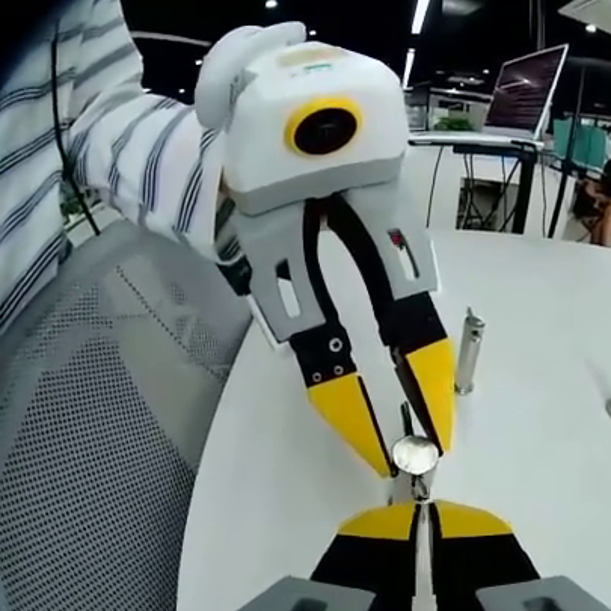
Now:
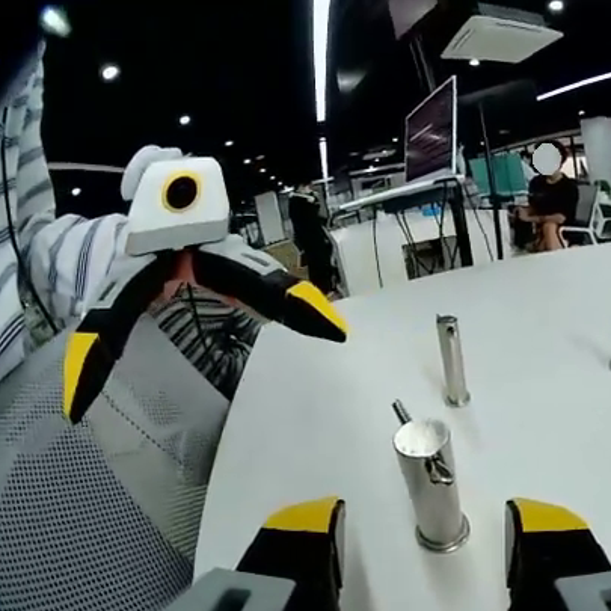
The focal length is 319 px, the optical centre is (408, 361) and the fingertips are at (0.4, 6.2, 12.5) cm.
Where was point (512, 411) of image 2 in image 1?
[504, 417]
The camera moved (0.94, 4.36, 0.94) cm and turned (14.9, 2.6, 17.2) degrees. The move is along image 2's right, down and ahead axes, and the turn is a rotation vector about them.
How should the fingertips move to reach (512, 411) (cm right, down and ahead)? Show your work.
In image 1: (504, 417)
Lens distortion: small
Corrected for the turn = (504, 417) rotated by (-14.9, -2.6, -17.2) degrees = (520, 474)
Shift in y = 474 - 411 = 63 px
Pixels from centre = 474 - 361 = 113 px
Depth = (focal length * move down - pixels from centre * move ahead) / shift = (319 * 4.36 - 113 * 0.94) / 63 = (1390.84 - 106.22) / 63 = 1284.62 / 63 = 20.4 cm
Right of the camera: about 6.9 cm
Down from the camera: about 3.3 cm
Offset = (right, down, depth) - fingertips = (6.9, 3.3, 20.4) - (0.4, 6.2, 12.5) = (6.5, -2.9, 7.9) cm
Between the fingers? no
